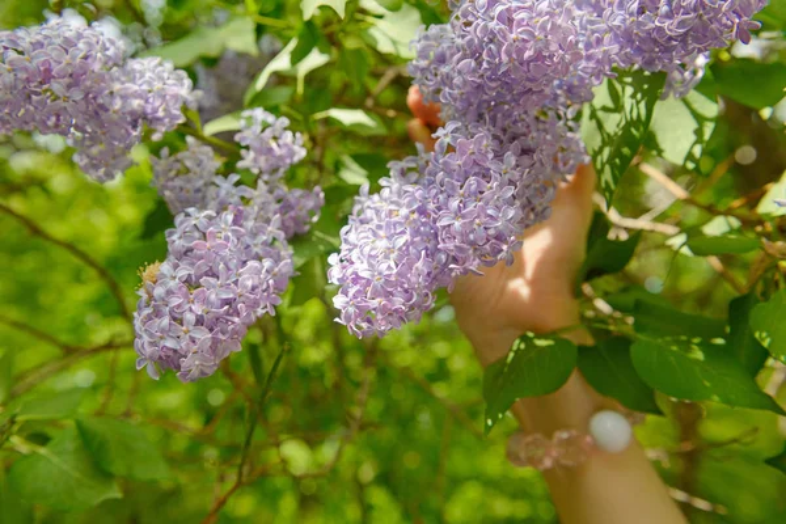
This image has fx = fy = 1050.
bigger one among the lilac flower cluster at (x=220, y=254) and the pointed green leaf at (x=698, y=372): the lilac flower cluster
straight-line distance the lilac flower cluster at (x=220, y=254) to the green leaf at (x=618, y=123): 0.181 m
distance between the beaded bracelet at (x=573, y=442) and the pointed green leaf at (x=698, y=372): 0.109 m
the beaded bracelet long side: 0.072 m
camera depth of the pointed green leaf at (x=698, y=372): 0.461 m
